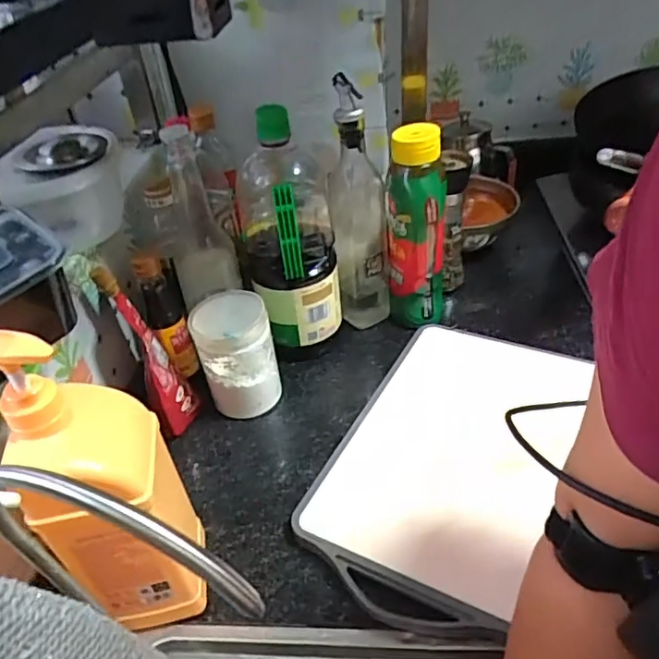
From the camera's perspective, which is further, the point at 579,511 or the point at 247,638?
the point at 247,638

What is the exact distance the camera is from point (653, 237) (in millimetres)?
243

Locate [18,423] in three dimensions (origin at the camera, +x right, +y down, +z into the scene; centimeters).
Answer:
(-19.3, 5.8, 34.9)

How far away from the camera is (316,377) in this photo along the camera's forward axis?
709 mm

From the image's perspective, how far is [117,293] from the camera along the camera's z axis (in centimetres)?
56.0

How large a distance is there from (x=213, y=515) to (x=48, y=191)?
1.103ft

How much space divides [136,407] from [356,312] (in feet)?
1.342

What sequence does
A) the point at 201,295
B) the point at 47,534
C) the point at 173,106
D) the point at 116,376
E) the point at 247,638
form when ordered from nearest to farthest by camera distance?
1. the point at 47,534
2. the point at 247,638
3. the point at 116,376
4. the point at 201,295
5. the point at 173,106

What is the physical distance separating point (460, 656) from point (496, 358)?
0.348 metres

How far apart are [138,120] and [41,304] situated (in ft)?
1.486

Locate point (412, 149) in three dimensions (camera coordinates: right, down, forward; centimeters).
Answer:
(9.0, -19.3, 63.4)

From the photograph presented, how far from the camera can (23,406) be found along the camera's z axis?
1.136 feet

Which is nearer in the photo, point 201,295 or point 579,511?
point 579,511

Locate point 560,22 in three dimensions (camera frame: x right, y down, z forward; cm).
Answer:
(37.6, -49.7, 97.4)

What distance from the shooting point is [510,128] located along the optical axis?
108.2 centimetres

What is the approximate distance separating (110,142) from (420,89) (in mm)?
436

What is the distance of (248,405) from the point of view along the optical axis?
0.644m

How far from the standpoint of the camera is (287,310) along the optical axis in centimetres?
67.8

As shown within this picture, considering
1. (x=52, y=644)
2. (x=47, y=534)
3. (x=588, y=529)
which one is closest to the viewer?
(x=52, y=644)

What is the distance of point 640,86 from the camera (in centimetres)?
88.2

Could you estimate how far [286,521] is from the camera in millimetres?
540

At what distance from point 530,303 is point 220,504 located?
48.5 cm

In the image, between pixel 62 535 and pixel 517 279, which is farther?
pixel 517 279
